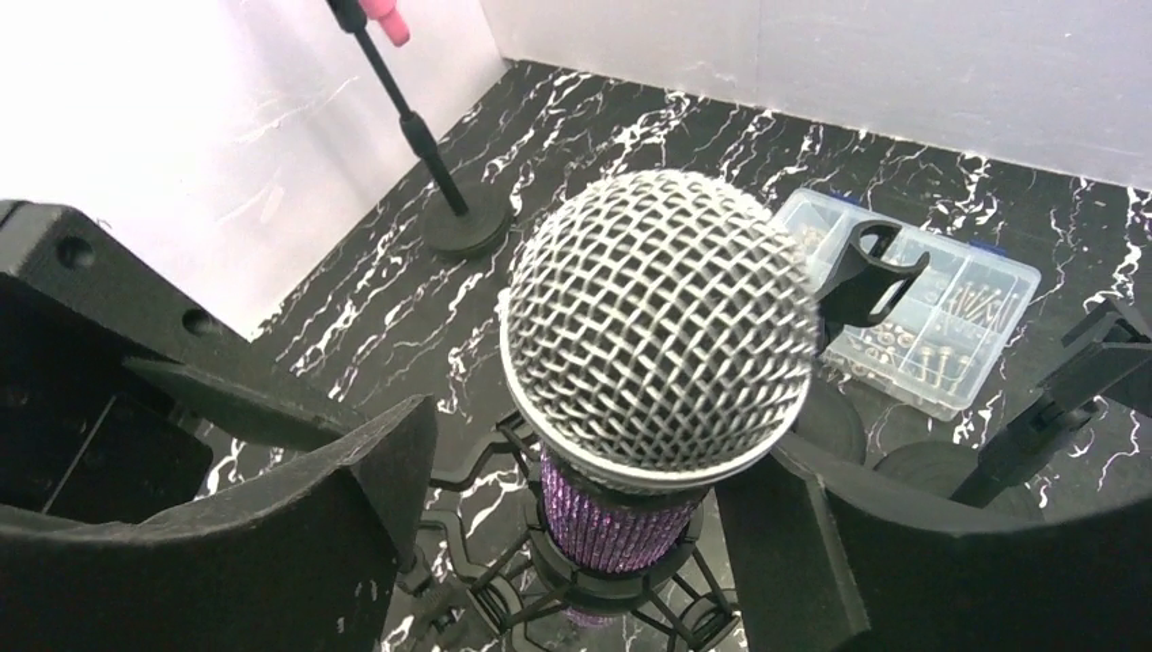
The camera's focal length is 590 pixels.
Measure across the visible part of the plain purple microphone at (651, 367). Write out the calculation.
Actual span ≈ 4.6 cm
Endpoints: (516, 404), (817, 323)
Span in pixels = √((817 − 516)² + (404 − 323)²) = 312 px
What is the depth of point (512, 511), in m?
0.48
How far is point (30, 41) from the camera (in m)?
0.47
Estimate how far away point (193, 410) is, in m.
0.20
